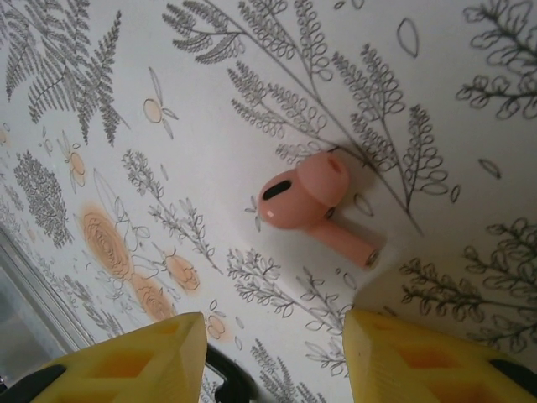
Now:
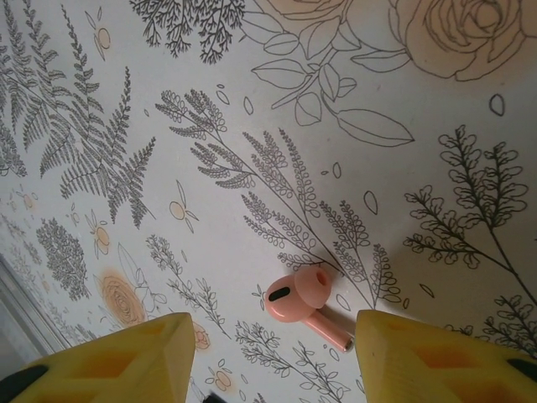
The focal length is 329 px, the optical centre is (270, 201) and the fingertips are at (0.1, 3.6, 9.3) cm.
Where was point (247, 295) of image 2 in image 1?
[240, 213]
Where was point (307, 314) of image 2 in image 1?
[314, 217]
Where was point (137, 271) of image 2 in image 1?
[115, 202]
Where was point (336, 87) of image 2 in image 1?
out of view
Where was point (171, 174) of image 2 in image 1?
[142, 60]
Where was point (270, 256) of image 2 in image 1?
[266, 152]
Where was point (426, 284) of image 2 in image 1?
[490, 158]
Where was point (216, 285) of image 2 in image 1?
[203, 204]
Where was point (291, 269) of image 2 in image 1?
[293, 165]
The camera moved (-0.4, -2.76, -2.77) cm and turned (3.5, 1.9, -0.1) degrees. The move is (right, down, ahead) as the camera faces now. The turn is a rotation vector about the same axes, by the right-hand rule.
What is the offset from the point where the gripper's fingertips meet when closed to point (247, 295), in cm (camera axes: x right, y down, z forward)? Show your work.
Match in image 1: (240, 213)
Lens distortion: small
With the camera's turn undone = (240, 213) rotated by (-3.5, -1.9, 0.1) degrees = (229, 233)
Shift in y = 233 - 295 = -62 px
Pixels from centre = 233 - 201 = 32 px
Depth = (focal length * move down - pixels from centre * move ahead) / shift = (329 * (-2.76) - 32 * (-2.77)) / (-62) = (-908.04 - (-88.64)) / (-62) = -819.4 / (-62) = 13.2 cm
Right of the camera = (x - centre x) * depth / focal length = (247 - 270) * 13.2 / 329 = -0.9 cm
Down from the camera = (y - centre y) * depth / focal length = (295 - 201) * 13.2 / 329 = 3.8 cm
Offset = (right, down, depth) - fingertips = (-0.9, 3.8, 13.2) - (0.1, 3.6, 9.3) = (-1.0, 0.2, 3.9) cm
Would the fingertips close on that exact spot? no
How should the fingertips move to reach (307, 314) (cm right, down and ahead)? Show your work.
Match in image 1: (314, 217)
Lens distortion: small
With the camera's turn undone = (314, 217) rotated by (-3.5, -1.9, 0.1) degrees = (303, 237)
Shift in y = 237 - 314 = -77 px
Pixels from centre = 237 - 201 = 36 px
Depth = (focal length * move down - pixels from centre * move ahead) / shift = (329 * (-2.76) - 36 * (-2.77)) / (-77) = (-908.04 - (-99.72)) / (-77) = -808.32 / (-77) = 10.5 cm
Right of the camera = (x - centre x) * depth / focal length = (307 - 270) * 10.5 / 329 = 1.2 cm
Down from the camera = (y - centre y) * depth / focal length = (314 - 201) * 10.5 / 329 = 3.6 cm
Offset = (right, down, depth) - fingertips = (1.2, 3.6, 10.5) - (0.1, 3.6, 9.3) = (1.1, 0.0, 1.2) cm
Would the fingertips close on that exact spot? maybe
